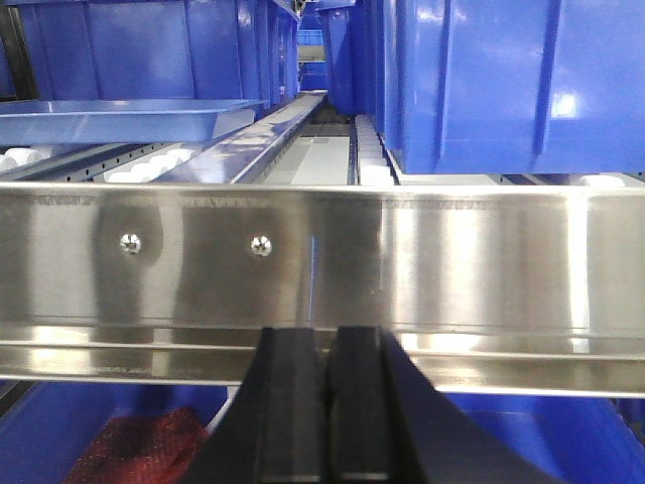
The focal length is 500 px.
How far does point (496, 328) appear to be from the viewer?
0.734ft

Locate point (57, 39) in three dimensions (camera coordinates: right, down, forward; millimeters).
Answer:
(-371, -261, 707)

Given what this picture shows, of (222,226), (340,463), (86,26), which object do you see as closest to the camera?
(340,463)

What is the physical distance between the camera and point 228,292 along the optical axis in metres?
0.226

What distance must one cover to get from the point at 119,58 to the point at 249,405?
28.24 inches

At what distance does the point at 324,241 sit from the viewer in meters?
0.218

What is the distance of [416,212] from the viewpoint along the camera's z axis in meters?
0.212

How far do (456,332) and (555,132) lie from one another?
180mm

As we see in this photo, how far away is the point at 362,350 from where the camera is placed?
0.101 meters

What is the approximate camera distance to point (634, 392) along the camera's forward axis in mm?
232

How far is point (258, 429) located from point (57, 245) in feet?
0.591

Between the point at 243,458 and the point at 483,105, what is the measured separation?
1.011ft

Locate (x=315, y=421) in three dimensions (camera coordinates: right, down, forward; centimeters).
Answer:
(-0.1, 3.1, 8.0)

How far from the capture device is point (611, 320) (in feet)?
0.726

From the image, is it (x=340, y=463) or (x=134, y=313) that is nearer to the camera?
(x=340, y=463)

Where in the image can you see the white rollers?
(141, 167)

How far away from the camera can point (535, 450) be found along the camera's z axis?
81.7 centimetres

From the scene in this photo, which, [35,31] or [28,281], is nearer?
[28,281]
